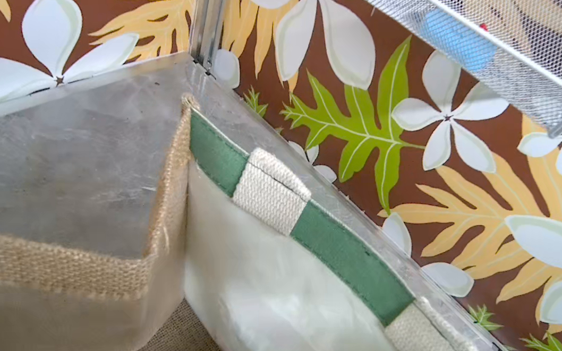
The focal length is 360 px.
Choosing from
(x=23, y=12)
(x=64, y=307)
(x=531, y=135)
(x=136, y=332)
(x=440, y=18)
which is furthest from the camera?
(x=23, y=12)

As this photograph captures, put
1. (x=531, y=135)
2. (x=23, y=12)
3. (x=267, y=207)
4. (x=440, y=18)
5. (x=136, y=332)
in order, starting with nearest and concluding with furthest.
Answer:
(x=267, y=207)
(x=136, y=332)
(x=440, y=18)
(x=531, y=135)
(x=23, y=12)

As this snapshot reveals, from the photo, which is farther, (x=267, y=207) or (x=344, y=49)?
(x=344, y=49)

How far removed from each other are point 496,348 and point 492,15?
41.5 centimetres

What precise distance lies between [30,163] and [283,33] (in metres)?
0.352

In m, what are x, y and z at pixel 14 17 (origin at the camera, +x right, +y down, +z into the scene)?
(-0.275, -0.153, 0.424)

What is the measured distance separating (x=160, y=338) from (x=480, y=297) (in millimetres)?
446

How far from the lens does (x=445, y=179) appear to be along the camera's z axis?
461 mm

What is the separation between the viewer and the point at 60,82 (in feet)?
1.686

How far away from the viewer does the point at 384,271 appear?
18.1 centimetres

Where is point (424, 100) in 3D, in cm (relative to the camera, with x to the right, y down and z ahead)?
(18.3, -8.8, 43.8)

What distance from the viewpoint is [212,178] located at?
21.4 centimetres

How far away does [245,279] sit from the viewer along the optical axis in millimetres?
238

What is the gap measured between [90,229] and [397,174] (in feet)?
1.275

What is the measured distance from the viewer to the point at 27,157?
41.6cm

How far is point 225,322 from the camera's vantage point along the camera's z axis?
27.4 cm

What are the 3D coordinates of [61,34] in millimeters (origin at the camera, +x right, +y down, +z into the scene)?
(-257, -155, 474)

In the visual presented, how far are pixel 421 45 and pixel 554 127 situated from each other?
0.682ft

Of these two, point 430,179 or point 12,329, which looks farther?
point 430,179

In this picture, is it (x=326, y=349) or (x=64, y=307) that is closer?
(x=64, y=307)

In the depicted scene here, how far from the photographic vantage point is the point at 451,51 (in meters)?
0.275

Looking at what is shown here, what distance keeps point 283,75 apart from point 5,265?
486 millimetres

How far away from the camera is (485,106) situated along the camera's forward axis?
390 mm
